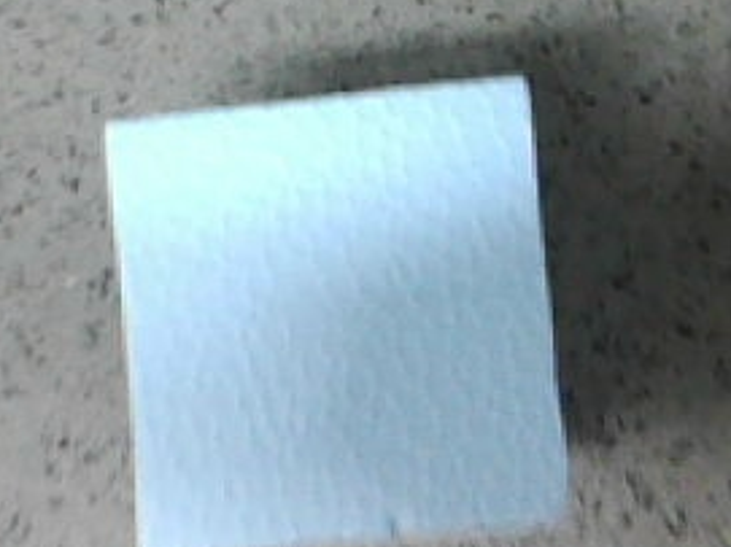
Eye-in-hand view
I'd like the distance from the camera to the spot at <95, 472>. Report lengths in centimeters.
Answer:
24.7 centimeters
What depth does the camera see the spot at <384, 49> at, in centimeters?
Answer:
24.6 centimeters
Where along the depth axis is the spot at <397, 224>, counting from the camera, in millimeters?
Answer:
184 millimeters
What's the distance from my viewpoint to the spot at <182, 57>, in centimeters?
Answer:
24.9 centimeters
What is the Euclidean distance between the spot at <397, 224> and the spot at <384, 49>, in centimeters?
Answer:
7.1 centimeters
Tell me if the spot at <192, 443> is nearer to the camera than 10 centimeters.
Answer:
no
